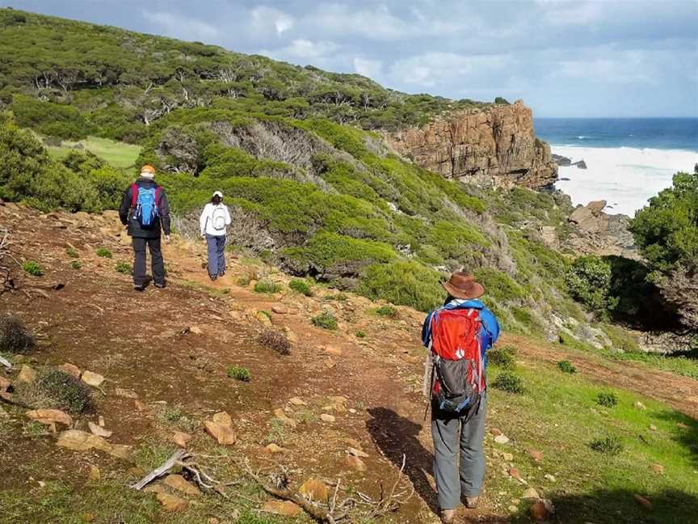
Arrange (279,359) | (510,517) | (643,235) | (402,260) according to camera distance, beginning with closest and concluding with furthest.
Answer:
1. (510,517)
2. (279,359)
3. (402,260)
4. (643,235)

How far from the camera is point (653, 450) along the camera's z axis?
7.23 meters

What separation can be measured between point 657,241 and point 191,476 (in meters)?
28.4

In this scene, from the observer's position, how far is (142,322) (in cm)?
739

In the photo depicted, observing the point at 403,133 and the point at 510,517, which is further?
the point at 403,133

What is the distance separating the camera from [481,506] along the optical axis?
476cm

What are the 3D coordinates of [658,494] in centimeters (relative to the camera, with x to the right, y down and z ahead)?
(327, 246, 570)

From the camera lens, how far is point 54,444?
159 inches

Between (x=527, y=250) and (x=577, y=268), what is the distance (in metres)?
4.35

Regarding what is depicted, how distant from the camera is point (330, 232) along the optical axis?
16875 millimetres

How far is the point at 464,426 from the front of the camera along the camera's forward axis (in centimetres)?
452

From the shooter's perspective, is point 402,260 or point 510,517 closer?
point 510,517

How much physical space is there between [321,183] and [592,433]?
15.2 m

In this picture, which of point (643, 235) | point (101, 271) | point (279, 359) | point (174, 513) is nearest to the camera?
point (174, 513)

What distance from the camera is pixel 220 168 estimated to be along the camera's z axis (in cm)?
1953

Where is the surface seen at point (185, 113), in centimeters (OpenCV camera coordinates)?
(-838, -759, 2756)

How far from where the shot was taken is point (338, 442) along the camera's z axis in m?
5.43

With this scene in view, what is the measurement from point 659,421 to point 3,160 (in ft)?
48.1

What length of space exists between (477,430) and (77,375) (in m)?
3.83

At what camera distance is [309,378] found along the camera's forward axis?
7.10 m

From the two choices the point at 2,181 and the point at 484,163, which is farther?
the point at 484,163

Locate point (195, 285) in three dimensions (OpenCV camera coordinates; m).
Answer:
(-2.93, 0.46, 10.30)

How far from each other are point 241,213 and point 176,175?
4.07 metres
